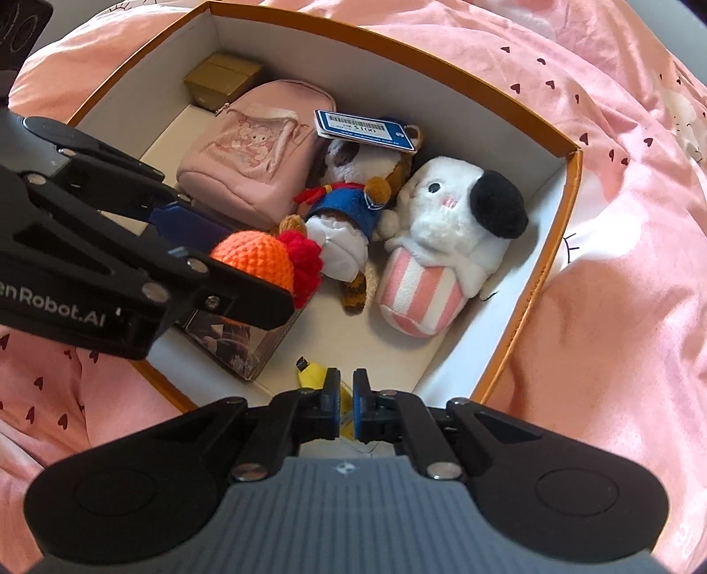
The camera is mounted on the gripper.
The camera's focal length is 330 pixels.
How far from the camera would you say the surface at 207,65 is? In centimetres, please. 21.4
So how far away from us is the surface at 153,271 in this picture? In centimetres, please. 7.6
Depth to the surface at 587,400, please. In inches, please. 6.0
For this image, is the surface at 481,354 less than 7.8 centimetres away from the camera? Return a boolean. false
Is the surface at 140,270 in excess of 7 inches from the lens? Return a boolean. false
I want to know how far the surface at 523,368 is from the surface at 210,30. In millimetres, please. 349
